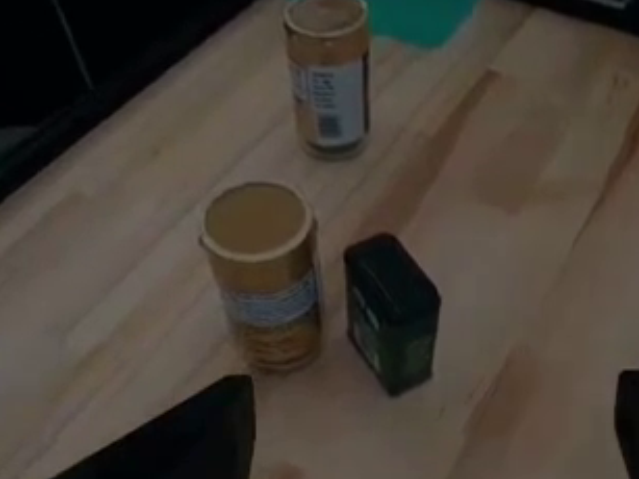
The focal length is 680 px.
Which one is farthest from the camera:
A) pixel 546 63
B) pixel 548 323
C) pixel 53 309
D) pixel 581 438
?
pixel 546 63

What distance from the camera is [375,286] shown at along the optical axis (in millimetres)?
355

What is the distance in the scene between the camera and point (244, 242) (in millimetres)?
344

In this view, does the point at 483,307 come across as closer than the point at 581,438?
No

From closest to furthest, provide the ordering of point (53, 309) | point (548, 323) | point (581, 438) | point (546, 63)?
point (581, 438), point (548, 323), point (53, 309), point (546, 63)

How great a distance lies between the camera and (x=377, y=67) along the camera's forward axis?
0.617 meters

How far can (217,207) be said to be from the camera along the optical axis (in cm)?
36.2

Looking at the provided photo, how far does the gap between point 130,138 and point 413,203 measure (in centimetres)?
24.2

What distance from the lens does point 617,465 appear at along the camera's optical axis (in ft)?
1.184

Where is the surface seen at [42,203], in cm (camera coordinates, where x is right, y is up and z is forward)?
(-20.9, 2.7, 53.2)

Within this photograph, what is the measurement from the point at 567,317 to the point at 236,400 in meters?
0.378

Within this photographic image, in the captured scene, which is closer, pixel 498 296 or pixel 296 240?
pixel 296 240

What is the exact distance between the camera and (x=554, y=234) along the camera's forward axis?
0.474m

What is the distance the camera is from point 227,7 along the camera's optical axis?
68.4cm

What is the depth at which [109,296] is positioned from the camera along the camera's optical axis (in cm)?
46.8

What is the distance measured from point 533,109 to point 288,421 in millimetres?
341

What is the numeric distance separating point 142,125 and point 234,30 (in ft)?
0.498

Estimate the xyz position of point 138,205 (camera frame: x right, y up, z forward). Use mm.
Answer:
(-135, 25, 523)

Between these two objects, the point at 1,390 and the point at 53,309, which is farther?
the point at 53,309

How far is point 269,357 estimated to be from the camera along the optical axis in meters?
0.400

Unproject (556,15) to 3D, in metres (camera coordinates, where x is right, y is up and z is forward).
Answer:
(0.232, 0.218, 0.655)

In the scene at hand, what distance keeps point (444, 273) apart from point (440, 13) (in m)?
0.268

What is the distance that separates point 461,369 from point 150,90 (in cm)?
37.7
